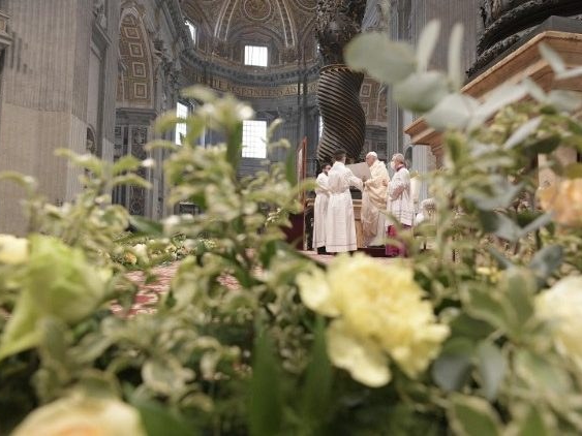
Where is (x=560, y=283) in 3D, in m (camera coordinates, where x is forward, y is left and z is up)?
(0.25, -0.16, -0.04)

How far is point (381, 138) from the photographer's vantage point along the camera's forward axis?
16.3 m

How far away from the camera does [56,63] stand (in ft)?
24.3

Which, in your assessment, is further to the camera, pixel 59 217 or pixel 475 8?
pixel 475 8

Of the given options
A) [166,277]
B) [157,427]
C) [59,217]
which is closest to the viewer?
[157,427]

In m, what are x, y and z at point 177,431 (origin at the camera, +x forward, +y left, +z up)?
(0.21, 0.05, -0.10)

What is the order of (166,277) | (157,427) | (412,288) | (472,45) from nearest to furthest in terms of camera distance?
(157,427) < (412,288) < (166,277) < (472,45)

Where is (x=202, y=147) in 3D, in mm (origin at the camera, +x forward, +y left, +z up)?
(331, 64, 52)

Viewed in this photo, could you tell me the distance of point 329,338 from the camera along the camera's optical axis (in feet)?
0.80

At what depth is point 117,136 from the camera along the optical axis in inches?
544

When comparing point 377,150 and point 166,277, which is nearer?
point 166,277

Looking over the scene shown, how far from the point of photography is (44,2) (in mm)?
7264

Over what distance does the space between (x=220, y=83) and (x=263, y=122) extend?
243 centimetres

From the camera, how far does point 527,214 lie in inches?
16.0

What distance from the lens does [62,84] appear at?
24.4 feet

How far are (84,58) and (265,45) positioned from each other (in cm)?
1388

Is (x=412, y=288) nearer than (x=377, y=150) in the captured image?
Yes

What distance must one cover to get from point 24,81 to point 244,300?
328 inches

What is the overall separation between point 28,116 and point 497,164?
8.28 meters

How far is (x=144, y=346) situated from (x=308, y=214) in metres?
7.08

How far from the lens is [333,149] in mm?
6743

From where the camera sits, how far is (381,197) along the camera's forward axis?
19.6 feet

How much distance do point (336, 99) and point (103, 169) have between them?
21.5ft
